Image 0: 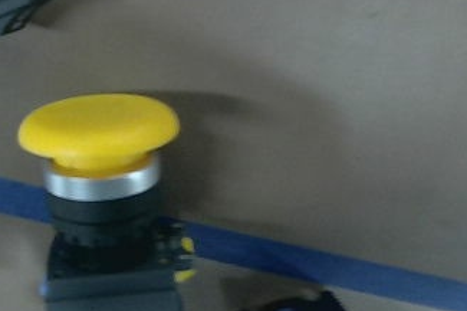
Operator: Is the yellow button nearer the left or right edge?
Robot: left
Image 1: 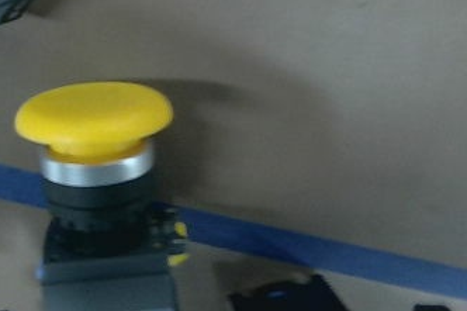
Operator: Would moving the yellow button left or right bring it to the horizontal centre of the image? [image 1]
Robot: right
